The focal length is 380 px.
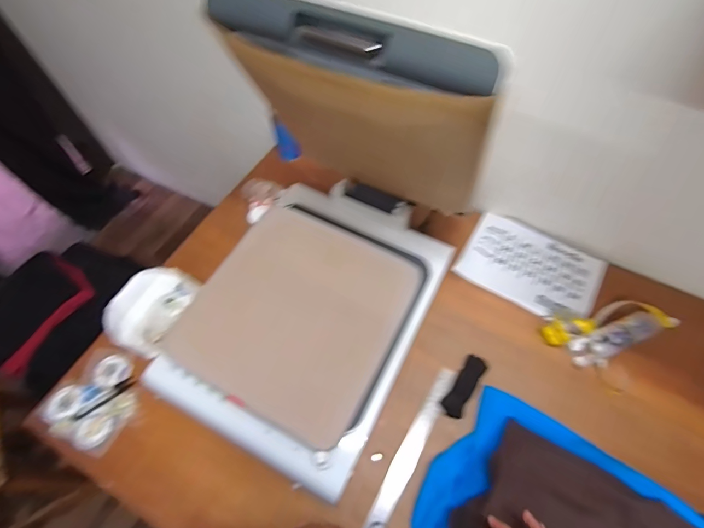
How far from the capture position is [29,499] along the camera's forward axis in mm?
1314

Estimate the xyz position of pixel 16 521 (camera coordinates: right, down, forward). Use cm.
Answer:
(-109.5, 83.8, 129.6)

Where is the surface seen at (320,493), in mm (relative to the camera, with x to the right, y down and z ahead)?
(-52, 378, 644)

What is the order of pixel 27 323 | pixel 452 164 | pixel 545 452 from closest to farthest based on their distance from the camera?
1. pixel 545 452
2. pixel 452 164
3. pixel 27 323

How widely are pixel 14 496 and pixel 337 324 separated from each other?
1386 mm

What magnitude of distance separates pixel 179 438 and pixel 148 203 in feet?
5.45

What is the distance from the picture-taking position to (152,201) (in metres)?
2.04

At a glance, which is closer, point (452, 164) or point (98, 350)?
point (452, 164)

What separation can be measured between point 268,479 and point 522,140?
0.90 meters

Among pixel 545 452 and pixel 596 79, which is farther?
pixel 596 79

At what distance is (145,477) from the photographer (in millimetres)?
734

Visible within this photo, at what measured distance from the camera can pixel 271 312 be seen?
0.76 meters

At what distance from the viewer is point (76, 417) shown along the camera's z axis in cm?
76.8

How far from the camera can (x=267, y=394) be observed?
71.1 centimetres

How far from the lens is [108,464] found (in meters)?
0.75

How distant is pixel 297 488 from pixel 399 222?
21.75 inches

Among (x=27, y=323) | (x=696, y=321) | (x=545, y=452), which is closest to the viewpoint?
(x=545, y=452)

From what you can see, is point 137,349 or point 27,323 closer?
point 137,349

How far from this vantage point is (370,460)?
2.369ft

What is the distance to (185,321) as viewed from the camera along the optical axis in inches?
30.30

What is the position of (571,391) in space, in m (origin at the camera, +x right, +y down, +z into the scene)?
(0.446, 0.257, 0.772)

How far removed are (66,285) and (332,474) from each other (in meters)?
1.15

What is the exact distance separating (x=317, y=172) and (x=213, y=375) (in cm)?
64.6
